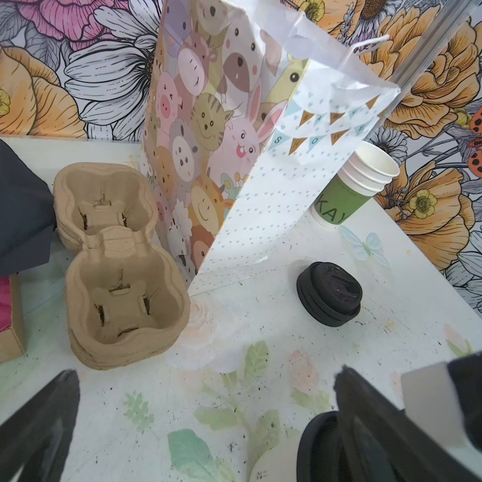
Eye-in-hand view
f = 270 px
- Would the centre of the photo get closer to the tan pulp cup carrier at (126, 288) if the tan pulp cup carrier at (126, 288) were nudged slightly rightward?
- yes
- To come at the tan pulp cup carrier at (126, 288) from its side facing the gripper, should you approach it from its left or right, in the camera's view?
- right
